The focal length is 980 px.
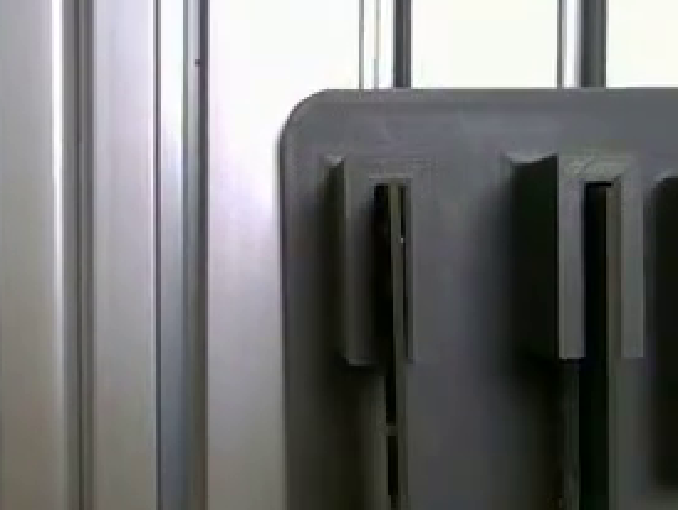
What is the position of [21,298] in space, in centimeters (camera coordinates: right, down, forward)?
(-6.1, 0.8, 18.7)

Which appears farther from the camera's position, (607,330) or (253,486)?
(253,486)

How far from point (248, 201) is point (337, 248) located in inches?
0.80

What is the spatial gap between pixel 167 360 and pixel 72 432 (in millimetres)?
23

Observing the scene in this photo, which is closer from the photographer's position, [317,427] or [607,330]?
[607,330]

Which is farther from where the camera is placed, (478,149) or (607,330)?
(478,149)

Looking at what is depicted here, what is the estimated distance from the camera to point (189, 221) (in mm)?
191

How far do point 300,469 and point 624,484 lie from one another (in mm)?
63

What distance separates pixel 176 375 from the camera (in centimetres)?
19.0

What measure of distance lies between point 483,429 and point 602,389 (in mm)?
30

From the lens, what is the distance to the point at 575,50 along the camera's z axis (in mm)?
198

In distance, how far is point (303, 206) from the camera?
18.6 centimetres

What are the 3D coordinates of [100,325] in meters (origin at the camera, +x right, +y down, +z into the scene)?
(-0.046, 0.014, 0.188)

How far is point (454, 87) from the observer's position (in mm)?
194

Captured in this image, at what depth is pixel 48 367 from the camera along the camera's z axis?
187mm

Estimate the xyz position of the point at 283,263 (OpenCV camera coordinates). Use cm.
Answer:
(-1.1, 0.2, 18.7)

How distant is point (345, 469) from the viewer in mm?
185

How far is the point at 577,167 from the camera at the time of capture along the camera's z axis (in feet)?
0.542

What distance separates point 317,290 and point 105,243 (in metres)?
0.042

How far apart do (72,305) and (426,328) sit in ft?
0.225

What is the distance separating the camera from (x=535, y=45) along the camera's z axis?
197mm
